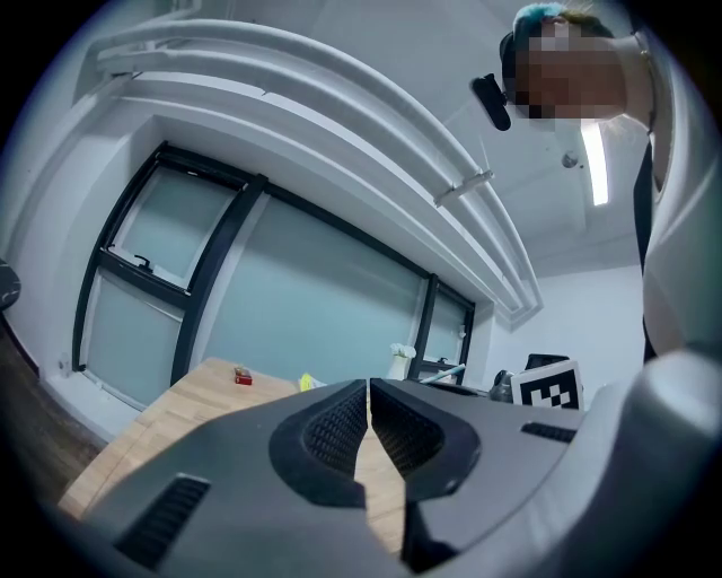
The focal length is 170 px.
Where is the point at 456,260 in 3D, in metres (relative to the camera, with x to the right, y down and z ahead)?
(0.850, -0.282, 1.429)

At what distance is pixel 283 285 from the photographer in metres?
1.007

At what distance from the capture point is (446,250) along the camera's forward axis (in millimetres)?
1361

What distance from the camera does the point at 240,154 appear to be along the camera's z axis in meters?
0.719

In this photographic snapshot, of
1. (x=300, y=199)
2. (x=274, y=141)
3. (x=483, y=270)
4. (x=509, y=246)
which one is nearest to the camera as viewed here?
(x=274, y=141)

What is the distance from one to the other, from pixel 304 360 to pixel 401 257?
1126 millimetres

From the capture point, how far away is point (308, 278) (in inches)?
42.92

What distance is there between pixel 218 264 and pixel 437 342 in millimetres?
1927

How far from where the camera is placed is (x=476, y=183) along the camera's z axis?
75.3 centimetres

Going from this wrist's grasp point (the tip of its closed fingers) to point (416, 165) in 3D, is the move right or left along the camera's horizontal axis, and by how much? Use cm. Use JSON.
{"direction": "right", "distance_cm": 29.6}

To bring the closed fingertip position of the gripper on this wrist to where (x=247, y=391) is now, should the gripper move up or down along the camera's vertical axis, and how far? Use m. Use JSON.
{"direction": "down", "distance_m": 0.262}

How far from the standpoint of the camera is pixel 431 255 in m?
1.327

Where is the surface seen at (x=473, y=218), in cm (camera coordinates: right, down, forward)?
(78.4, -51.8, 103.6)

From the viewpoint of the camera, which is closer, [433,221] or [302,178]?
[302,178]

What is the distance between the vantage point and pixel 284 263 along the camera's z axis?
102.1cm

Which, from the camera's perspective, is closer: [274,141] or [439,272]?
[274,141]

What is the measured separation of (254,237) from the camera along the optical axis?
0.935 meters

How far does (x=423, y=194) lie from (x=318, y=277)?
914mm

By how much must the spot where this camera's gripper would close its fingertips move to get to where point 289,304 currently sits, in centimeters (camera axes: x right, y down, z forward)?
(-46.9, 3.0, 90.2)

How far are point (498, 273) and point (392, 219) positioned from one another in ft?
4.709

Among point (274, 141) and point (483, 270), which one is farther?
point (483, 270)

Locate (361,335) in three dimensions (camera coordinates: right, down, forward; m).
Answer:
(-0.012, 0.335, 1.243)

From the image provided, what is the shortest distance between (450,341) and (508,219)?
1.377 meters

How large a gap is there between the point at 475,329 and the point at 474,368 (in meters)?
0.478

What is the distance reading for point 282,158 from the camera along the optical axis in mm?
743

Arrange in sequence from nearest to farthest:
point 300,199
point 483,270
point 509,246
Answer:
point 300,199
point 509,246
point 483,270

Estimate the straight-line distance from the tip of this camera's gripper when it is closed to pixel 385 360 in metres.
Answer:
1.332
